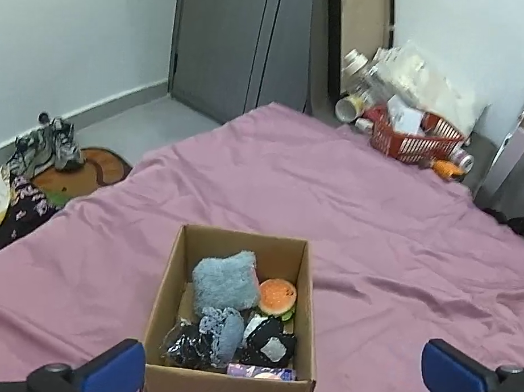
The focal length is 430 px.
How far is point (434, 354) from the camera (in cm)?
12.4
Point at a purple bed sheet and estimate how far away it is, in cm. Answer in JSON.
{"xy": [410, 264], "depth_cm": 62.0}
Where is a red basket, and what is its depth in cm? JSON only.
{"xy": [407, 148], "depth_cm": 85.4}
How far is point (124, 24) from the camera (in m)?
1.400
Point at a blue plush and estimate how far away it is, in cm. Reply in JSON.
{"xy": [224, 282], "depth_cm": 43.3}
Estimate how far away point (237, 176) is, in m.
0.699
